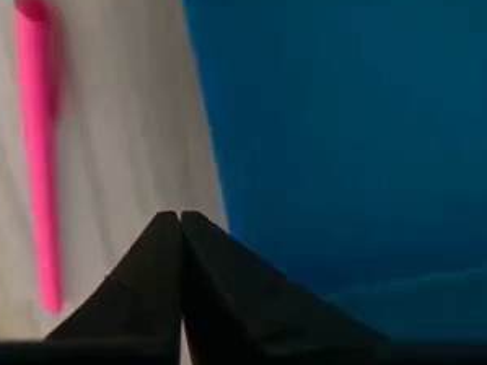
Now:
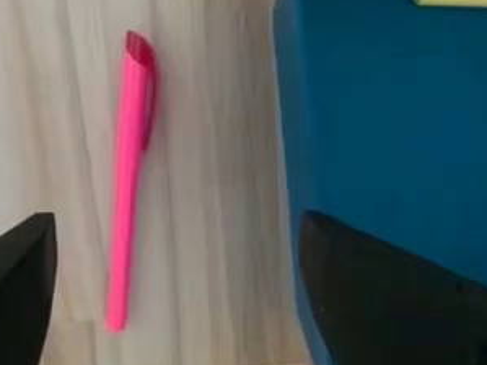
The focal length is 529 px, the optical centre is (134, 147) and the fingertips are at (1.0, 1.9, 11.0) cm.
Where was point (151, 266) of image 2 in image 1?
[79, 222]
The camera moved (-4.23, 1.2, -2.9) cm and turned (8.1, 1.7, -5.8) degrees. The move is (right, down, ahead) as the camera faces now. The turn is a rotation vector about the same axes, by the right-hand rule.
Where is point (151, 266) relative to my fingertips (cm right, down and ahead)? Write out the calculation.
Same point in image 1: (79, 222)
Lens distortion: small
Without the rotation = (79, 222) rotated by (-8.1, -1.7, 5.8) degrees = (50, 294)
Disparity in x = 50 - 151 = -101 px
Pixels from centre = 50 - 134 = -84 px
Depth = (focal length * move right - pixels from centre * move ahead) / disparity = (529 * (-4.23) - (-84) * (-2.9)) / (-101) = (-2237.67 - 243.6) / (-101) = -2481.27 / (-101) = 24.6 cm
Right of the camera = (x - centre x) * depth / focal length = (151 - 134) * 24.6 / 529 = 0.8 cm
Down from the camera = (y - centre y) * depth / focal length = (266 - 147) * 24.6 / 529 = 5.5 cm
Offset = (right, down, depth) - fingertips = (0.8, 5.5, 24.6) - (1.0, 1.9, 11.0) = (-0.2, 3.6, 13.6) cm
Between the fingers? no
